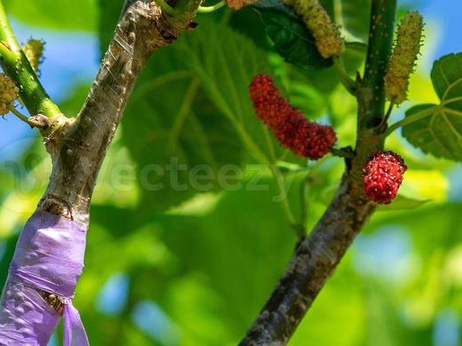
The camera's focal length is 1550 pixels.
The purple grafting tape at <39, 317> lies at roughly 0.38 m from the camera.
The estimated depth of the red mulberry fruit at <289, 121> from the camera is 0.43 m.
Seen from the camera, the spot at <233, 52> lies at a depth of 0.48 m.
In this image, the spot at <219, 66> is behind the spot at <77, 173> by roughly 0.10 m.
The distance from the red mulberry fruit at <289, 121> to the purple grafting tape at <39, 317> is 0.09 m.
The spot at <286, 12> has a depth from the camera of 0.43 m.
